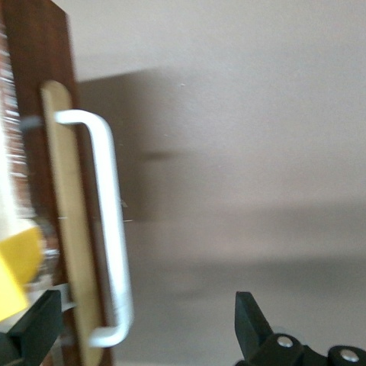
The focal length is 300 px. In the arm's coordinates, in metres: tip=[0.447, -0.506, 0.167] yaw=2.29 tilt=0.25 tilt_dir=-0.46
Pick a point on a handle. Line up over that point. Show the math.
Handle: pixel (109, 221)
Where the gripper would land: (194, 212)
Error right in the image ≈ -0.039 m
Error up in the image ≈ 0.029 m, ignoring height (the point only appears below the landing spot because of the viewpoint)
Image right, in the arm's axes = (cos(yaw), sin(yaw)) = (cos(2.29), sin(2.29)) = (-0.659, 0.752)
Image up, in the arm's axes = (-sin(yaw), cos(yaw)) = (-0.752, -0.659)
Move = error right × image right + error up × image up = -0.039 × (-0.659, 0.752) + 0.029 × (-0.752, -0.659) = (0.004, -0.048) m
New position = tip + move = (0.447, -0.506) + (0.004, -0.048) = (0.451, -0.554) m
Length of the move = √(0.004² + (-0.048)²) = 0.048 m
Lined up before moving (within 0.02 m)? 0.048 ≥ 0.02, so no
